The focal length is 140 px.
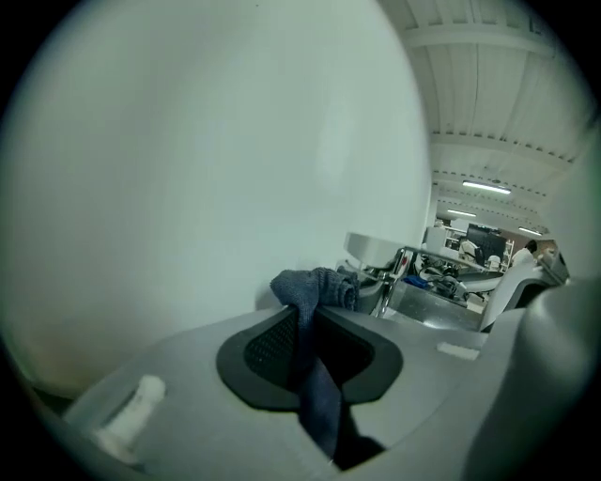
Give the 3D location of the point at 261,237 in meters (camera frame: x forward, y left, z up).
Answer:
(0.107, 0.031, 0.001)

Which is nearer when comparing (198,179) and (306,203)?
(198,179)

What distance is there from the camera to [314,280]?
10.8 cm

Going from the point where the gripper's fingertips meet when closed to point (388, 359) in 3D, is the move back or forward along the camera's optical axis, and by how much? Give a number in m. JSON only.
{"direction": "back", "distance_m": 0.067}

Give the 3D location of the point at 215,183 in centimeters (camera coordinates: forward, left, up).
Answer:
(7.5, 5.2, 3.3)

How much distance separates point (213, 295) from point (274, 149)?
11.6 cm

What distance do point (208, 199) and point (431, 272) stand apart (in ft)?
4.005

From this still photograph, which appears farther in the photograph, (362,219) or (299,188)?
(362,219)

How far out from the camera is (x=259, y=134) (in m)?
0.084

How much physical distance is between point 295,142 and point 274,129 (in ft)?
0.070

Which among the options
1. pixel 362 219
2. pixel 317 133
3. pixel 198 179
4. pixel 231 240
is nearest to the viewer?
pixel 198 179

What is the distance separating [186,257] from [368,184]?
24.9cm

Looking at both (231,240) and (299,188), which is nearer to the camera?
(231,240)

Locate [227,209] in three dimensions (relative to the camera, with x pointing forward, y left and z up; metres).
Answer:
(0.084, 0.047, 0.019)

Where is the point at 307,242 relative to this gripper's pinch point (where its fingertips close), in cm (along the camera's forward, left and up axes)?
(3.4, 0.2, 4.9)

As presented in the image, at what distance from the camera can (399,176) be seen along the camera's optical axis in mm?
344

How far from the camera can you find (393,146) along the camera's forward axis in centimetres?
27.4

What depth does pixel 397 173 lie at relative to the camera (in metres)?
0.325

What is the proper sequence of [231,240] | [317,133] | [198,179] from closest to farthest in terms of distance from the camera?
[198,179]
[231,240]
[317,133]

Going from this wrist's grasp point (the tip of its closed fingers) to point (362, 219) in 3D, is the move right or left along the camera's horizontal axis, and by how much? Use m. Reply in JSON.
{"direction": "right", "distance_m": 0.091}

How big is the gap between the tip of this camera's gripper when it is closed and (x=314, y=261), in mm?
56

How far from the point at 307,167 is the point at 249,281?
110 mm

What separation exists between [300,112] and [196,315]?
0.183m

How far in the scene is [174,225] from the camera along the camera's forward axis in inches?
2.54

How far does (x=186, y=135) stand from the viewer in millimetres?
55

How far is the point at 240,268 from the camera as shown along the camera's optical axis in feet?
0.329

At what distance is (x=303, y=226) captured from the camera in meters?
0.135
